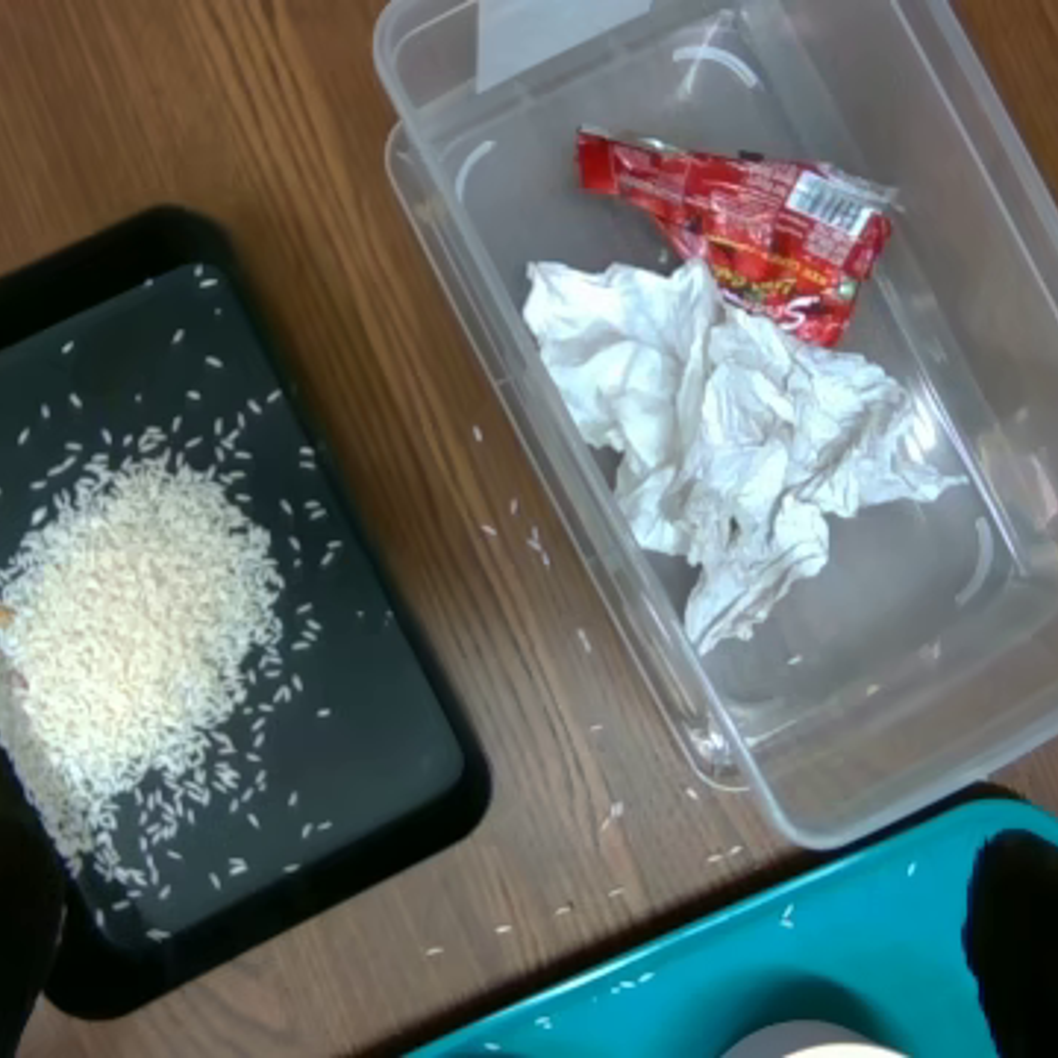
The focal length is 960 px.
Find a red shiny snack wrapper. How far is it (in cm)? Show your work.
Position in the image: (786, 224)
Edge pixels: (580, 136), (869, 275)
Size in pixels = √((869 - 580)² + (275 - 136)²) = 321 px
Physical size ≈ 13.2 cm
Distance = focal length × physical size / size in pixels = 960 × 13.2 / 321 = 39.5 cm
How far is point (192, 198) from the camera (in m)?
0.41
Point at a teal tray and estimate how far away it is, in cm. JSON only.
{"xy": [839, 950], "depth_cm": 41.7}
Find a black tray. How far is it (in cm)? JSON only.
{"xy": [380, 768], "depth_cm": 40.3}
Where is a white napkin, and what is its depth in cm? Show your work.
Position in the image: (759, 424)
Edge pixels: (643, 271), (825, 559)
Size in pixels = √((825 - 643)² + (559 - 271)²) = 341 px
Physical size ≈ 14.2 cm
Distance = focal length × physical size / size in pixels = 960 × 14.2 / 341 = 40.0 cm
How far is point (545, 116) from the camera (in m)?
0.41
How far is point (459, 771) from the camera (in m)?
0.41
